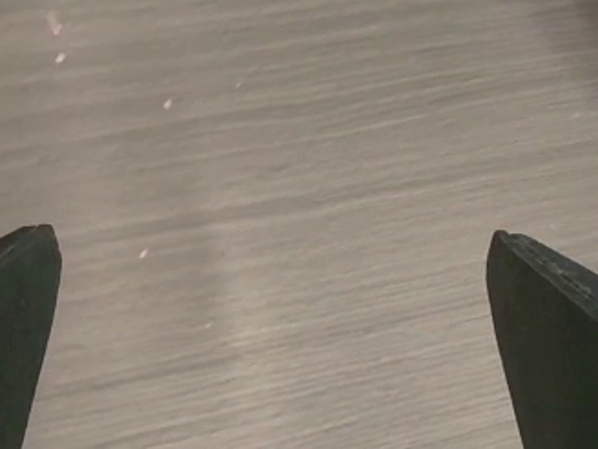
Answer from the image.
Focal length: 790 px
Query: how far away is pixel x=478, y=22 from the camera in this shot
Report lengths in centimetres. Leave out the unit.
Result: 41.9
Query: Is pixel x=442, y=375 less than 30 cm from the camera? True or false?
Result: False
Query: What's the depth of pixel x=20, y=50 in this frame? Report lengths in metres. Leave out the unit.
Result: 0.369
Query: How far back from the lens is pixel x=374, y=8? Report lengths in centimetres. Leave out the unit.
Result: 40.8
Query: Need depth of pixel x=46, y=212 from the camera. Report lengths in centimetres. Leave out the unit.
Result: 36.7
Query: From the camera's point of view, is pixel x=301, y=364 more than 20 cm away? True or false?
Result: True
